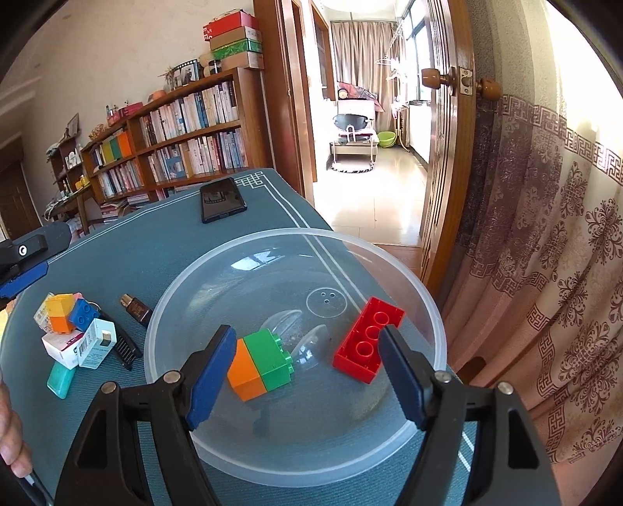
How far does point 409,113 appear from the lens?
334.3 centimetres

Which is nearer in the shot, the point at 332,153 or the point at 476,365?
the point at 476,365

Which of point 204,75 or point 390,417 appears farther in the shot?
point 204,75

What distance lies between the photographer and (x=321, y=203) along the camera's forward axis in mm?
2119

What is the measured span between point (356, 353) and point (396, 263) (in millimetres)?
96

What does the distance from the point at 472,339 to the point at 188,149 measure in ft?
4.99

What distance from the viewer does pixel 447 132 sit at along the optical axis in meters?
0.46

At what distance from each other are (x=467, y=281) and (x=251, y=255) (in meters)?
0.56

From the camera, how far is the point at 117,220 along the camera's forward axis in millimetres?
438

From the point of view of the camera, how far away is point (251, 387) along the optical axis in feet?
0.44

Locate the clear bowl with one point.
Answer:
(428,308)

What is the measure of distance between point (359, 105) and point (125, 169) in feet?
13.00

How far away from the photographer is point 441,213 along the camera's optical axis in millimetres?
530

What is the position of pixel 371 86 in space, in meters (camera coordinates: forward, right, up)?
(3.470, 1.223, 3.404)

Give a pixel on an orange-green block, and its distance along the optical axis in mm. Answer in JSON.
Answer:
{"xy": [260, 364], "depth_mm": 137}

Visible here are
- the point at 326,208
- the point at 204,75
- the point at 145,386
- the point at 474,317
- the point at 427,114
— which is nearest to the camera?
the point at 145,386

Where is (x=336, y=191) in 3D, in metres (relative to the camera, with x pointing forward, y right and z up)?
(2.322, 0.298, 0.754)

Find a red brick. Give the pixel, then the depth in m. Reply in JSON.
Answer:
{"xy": [368, 339], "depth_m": 0.162}

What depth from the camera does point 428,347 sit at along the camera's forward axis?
0.495 ft

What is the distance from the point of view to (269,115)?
1.05m
